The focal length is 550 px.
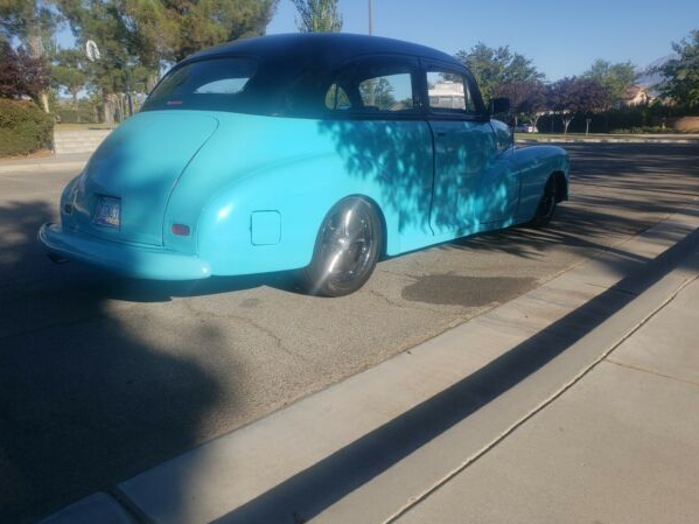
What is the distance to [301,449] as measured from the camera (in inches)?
88.7

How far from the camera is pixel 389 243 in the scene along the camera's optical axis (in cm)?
418

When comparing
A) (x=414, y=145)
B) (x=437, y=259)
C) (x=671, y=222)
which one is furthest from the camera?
(x=671, y=222)

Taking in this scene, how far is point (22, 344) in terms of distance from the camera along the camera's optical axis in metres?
3.22

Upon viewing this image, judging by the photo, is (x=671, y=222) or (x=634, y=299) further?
(x=671, y=222)

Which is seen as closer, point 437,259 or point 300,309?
point 300,309

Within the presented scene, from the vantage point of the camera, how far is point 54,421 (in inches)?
95.6

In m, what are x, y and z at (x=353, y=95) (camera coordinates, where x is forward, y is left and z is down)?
(4.08, -0.03, -1.23)

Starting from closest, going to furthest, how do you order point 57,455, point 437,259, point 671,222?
1. point 57,455
2. point 437,259
3. point 671,222

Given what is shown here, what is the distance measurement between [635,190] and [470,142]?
6476 millimetres

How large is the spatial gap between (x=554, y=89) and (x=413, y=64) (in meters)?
53.3

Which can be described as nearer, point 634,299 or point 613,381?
point 613,381

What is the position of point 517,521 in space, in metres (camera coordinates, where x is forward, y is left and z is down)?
(1.84, -0.56, 0.86)

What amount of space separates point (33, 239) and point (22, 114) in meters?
13.0

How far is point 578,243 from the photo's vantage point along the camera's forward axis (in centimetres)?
580

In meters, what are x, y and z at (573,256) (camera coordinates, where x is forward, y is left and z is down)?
(5.29, -2.14, -0.06)

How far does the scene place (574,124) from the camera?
52.2 metres

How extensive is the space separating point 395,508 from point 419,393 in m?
0.87

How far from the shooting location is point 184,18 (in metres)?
22.7

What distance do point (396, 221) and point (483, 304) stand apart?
0.90 meters

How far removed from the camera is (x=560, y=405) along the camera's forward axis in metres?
2.53

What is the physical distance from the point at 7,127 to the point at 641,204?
1653 cm

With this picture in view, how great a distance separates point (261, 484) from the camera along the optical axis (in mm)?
2048
